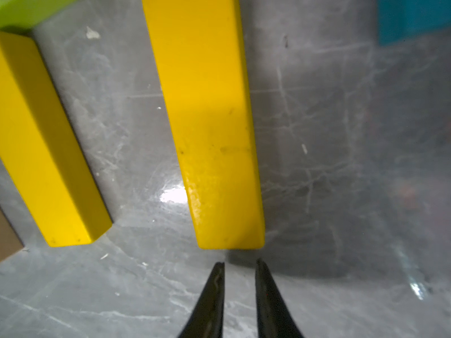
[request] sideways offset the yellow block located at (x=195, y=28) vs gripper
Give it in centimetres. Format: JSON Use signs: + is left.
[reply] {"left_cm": 1.3}
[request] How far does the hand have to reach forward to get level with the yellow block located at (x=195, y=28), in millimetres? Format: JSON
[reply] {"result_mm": 9}
